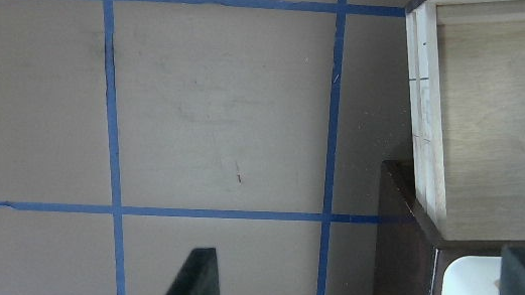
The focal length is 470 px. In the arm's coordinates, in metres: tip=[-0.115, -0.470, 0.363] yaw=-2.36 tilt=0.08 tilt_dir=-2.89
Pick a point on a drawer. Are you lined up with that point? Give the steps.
Drawer: pixel (427, 97)
Going straight down, the gripper lands at: (321, 91)
Gap right in the picture ≈ 0.076 m
Gap up in the picture ≈ 0.017 m
Picture right, in the arm's axes = (cos(yaw), sin(yaw)) = (cos(-2.36), sin(-2.36)) = (-0.710, -0.704)
Picture up, in the arm's axes = (-sin(yaw), cos(yaw)) = (0.704, -0.710)
Move = gap right × picture right + gap up × picture up = 0.076 × (-0.710, -0.704) + 0.017 × (0.704, -0.710) = (-0.042, -0.066) m
Goal = tip + move = (-0.115, -0.470) + (-0.042, -0.066) = (-0.157, -0.536) m
Distance to move = √((-0.042)² + (-0.066)²) = 0.078 m
Lined up (within 0.02 m)? 0.078 ≥ 0.02, so no
